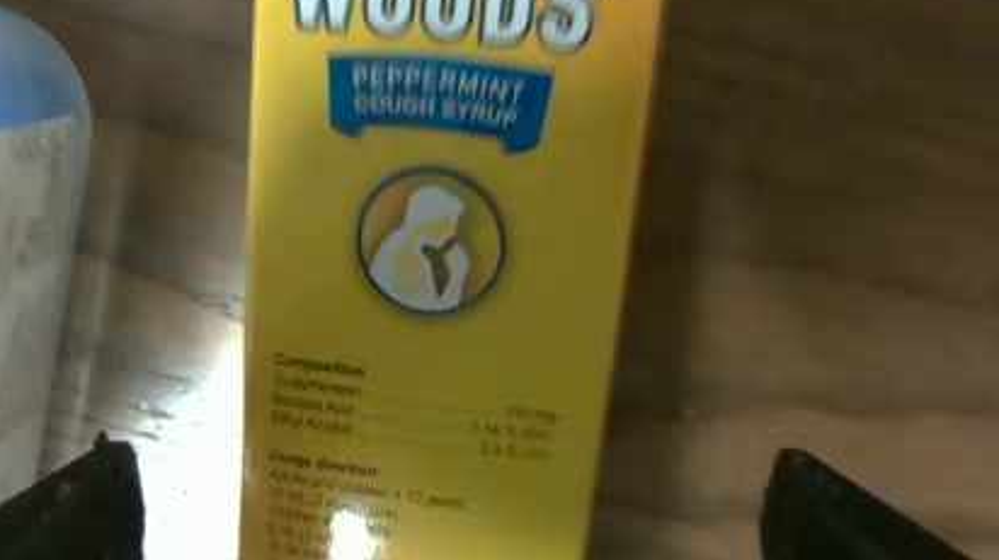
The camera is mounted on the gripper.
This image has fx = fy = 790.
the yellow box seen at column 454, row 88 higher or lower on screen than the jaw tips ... higher
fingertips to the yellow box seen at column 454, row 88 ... 5 cm
